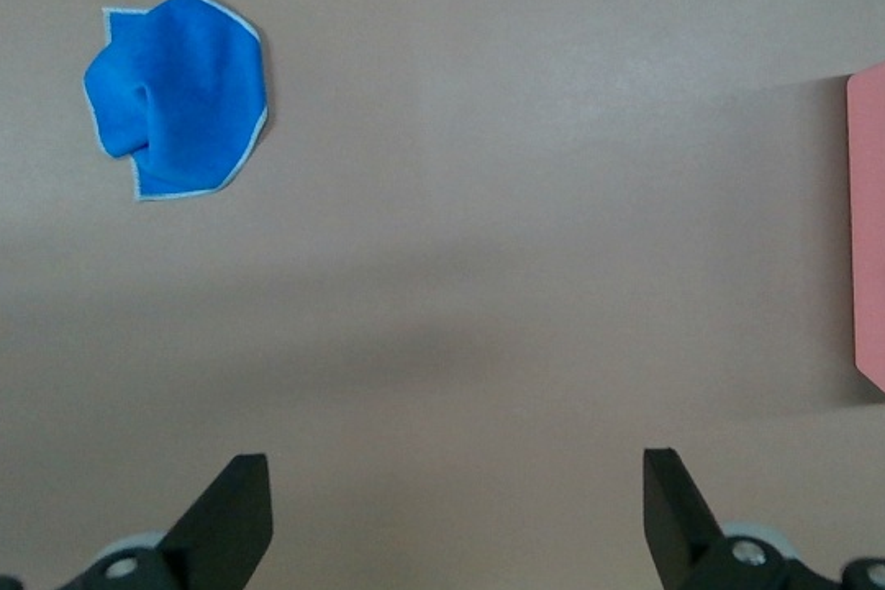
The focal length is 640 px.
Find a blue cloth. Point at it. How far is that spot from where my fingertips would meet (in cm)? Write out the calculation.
Where the fingertips would meet: pixel (460, 459), depth ~ 16.4 cm
Blue cloth: pixel (176, 82), depth ~ 58.1 cm
Ahead = object depth - fingertip depth = 58.1 - 16.4 = 41.7 cm
Right of the fingertips ~ -29.0 cm
Down from the fingertips ~ -19.5 cm
Total distance = sqrt(ahead**2 + right**2 + down**2) = sqrt(41.7**2 + (-29.0)**2 + (-19.5)**2) = 54.4 cm
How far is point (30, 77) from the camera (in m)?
0.63
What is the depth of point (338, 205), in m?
0.64
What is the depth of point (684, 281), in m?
0.64
